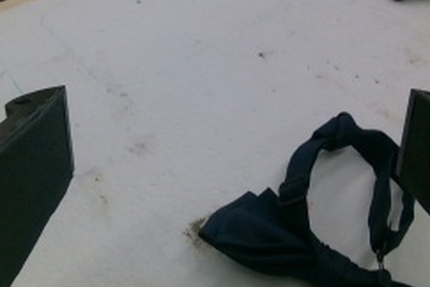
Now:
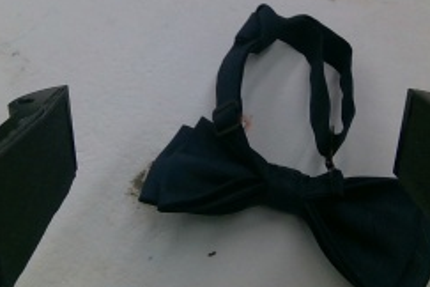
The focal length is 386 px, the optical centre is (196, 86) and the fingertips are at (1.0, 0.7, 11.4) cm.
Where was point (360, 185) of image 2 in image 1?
out of view
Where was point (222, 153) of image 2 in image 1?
[279, 221]
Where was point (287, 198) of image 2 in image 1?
[333, 277]
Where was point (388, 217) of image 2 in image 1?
out of view
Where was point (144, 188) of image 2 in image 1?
[201, 230]
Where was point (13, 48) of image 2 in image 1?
[123, 90]
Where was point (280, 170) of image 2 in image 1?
[331, 252]
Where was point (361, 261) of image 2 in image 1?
out of view
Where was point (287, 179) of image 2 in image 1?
[336, 261]
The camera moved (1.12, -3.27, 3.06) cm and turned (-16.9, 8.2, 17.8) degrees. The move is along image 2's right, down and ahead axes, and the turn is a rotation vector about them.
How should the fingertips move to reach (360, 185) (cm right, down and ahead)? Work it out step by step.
Same point in image 1: out of view, so can't triangulate
Estimated depth ~ 15.6 cm
Right of the camera = (x - centre x) * depth / focal length = (360 - 196) * 15.6 / 386 = 6.6 cm
Down from the camera = (y - centre y) * depth / focal length = (185 - 86) * 15.6 / 386 = 4.0 cm
Offset = (right, down, depth) - fingertips = (6.6, 4.0, 15.6) - (1.0, 0.7, 11.4) = (5.6, 3.3, 4.2) cm
Would the fingertips close on that exact spot? no
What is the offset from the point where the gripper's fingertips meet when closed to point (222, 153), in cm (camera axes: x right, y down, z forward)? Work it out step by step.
Same point in image 1: (279, 221)
Lens distortion: small
Without the rotation = (279, 221) rotated by (16.9, -8.2, -17.8) degrees = (238, 81)
Shift in y = 81 - 153 = -72 px
Pixels from centre = 81 - 86 = -5 px
Depth = (focal length * move down - pixels from centre * move ahead) / shift = (386 * (-3.27) - (-5) * 3.06) / (-72) = (-1262.22 - (-15.3)) / (-72) = -1246.92 / (-72) = 17.3 cm
Right of the camera = (x - centre x) * depth / focal length = (222 - 196) * 17.3 / 386 = 1.2 cm
Down from the camera = (y - centre y) * depth / focal length = (153 - 86) * 17.3 / 386 = 3.0 cm
Offset = (right, down, depth) - fingertips = (1.2, 3.0, 17.3) - (1.0, 0.7, 11.4) = (0.2, 2.3, 5.9) cm
Would the fingertips close on that exact spot? no
